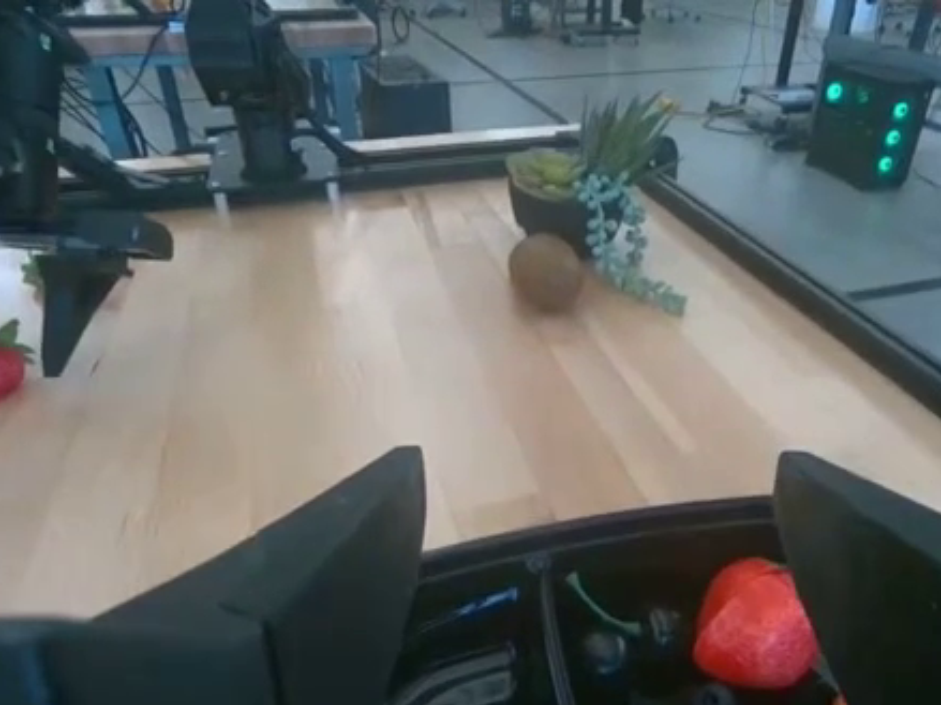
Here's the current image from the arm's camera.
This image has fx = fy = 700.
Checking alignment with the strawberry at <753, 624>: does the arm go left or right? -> I'm going with right.
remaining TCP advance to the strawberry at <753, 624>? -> Something like 10.2 cm.
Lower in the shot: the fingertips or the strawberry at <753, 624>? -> The strawberry at <753, 624> is lower in the shot.
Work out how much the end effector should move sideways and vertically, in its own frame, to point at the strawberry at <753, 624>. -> Shift 6.6 cm right and 11.0 cm down.
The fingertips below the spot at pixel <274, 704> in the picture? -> No.
